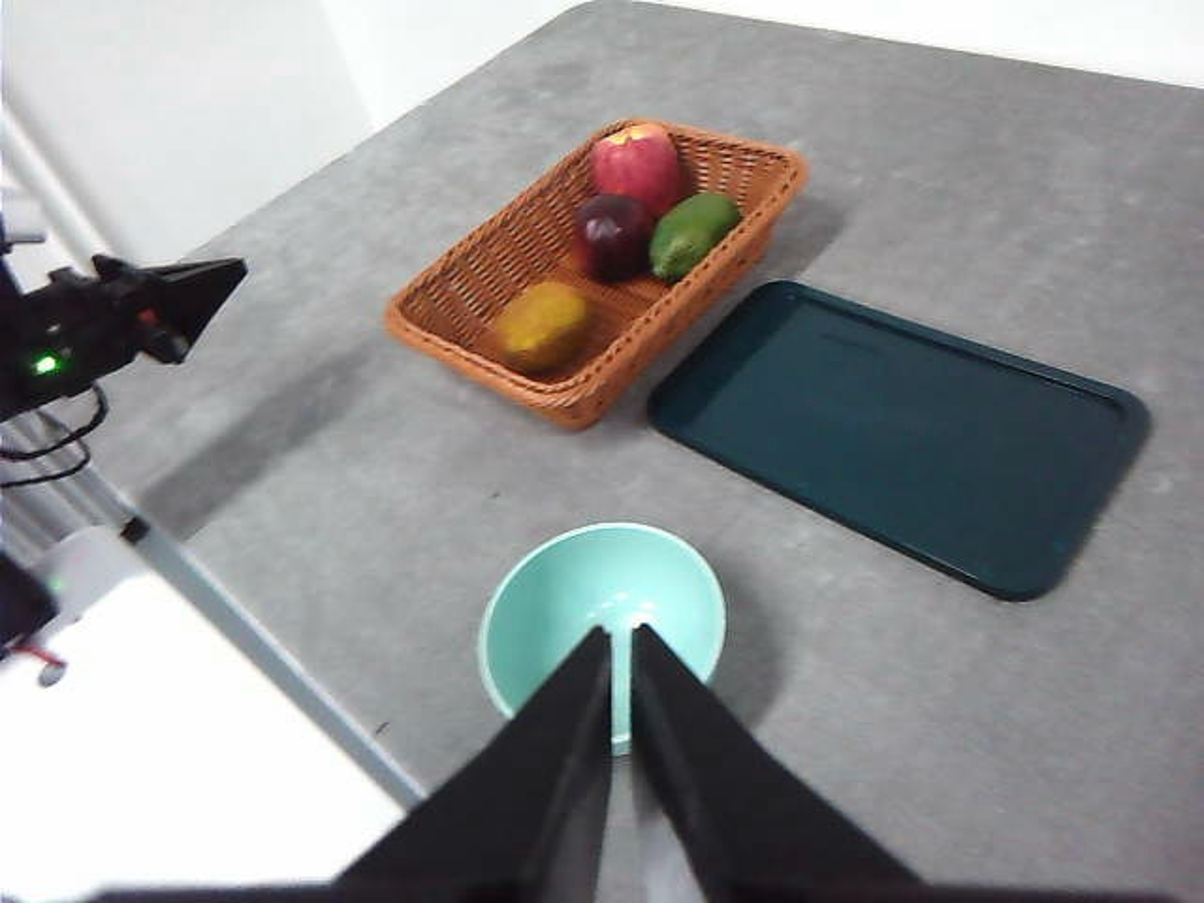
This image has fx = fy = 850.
Pushing it away from the image centre, which direction does the dark tray @ column 971, row 456 go: left or right?
[1] left [2] right
Answer:
2
From the viewpoint of someone looking out from the camera, is the dark tray @ column 971, row 456 on their right or left?
[1] left [2] right
Answer:
2
Holding which one near the lens would let the robot see less of the scene, the red apple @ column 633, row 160 or the dark tray @ column 971, row 456?
[1] the dark tray [2] the red apple
Answer:
1
